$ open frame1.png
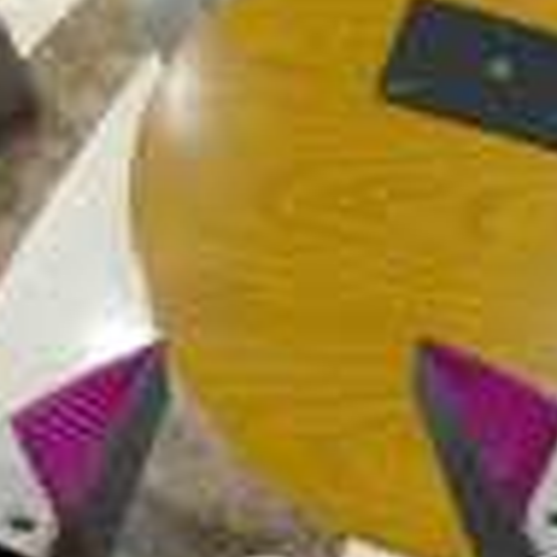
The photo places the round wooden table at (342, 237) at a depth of 405 mm.
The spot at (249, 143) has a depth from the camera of 449 mm.
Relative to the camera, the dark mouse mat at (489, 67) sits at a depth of 486 mm.
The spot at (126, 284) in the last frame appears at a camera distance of 1242 mm.
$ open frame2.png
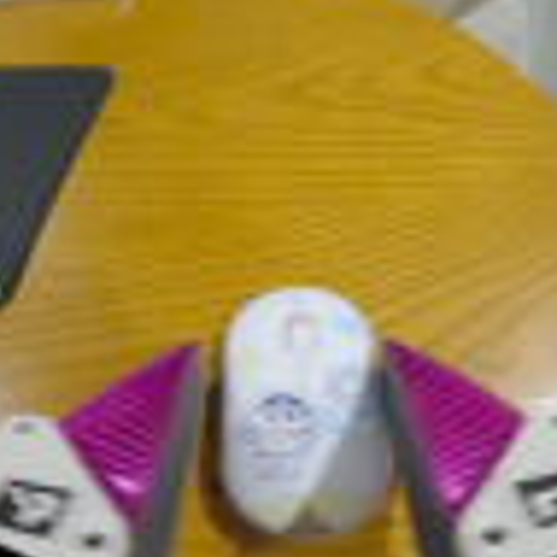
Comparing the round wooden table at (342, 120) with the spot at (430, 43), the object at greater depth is the spot at (430, 43).
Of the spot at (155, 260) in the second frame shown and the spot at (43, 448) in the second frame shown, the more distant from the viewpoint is the spot at (155, 260) in the second frame shown.
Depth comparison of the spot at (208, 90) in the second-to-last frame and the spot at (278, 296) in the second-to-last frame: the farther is the spot at (208, 90) in the second-to-last frame.
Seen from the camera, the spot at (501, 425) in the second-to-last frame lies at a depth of 108 mm.
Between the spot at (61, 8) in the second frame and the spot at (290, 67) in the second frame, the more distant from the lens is the spot at (61, 8) in the second frame.
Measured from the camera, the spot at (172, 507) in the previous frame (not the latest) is 1038 mm away.
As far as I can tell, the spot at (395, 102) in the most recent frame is 309 mm from the camera.
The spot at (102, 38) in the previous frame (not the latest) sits 1661 mm from the camera.
